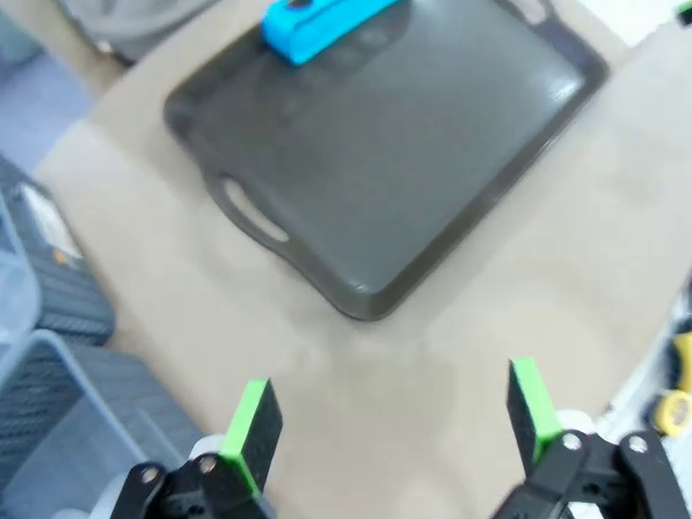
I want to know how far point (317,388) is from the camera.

Approx. 33.5 cm

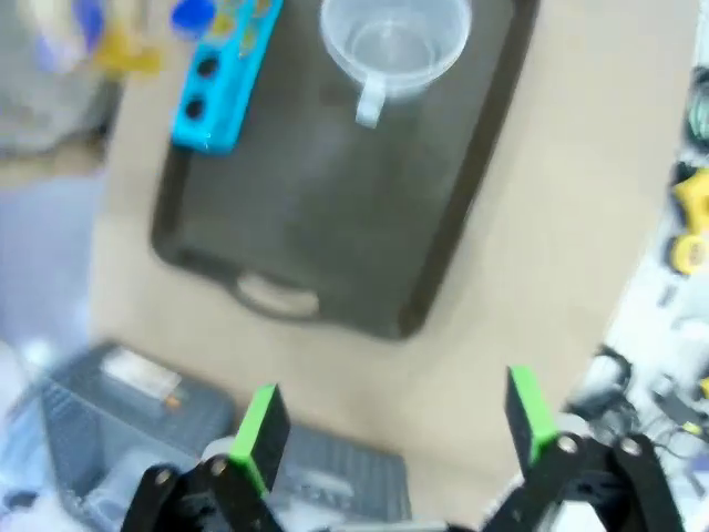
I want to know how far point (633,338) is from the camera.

Approx. 54.4 cm

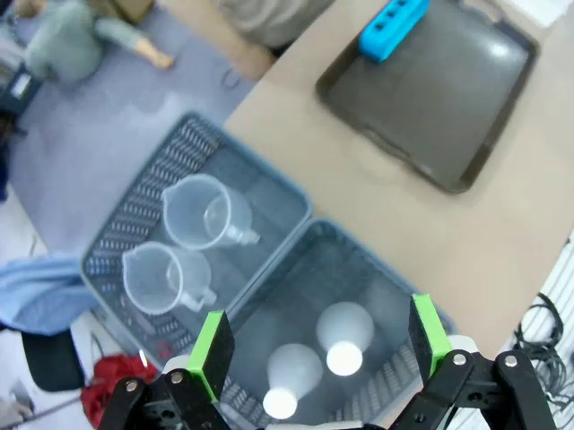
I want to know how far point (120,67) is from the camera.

Approx. 173.7 cm

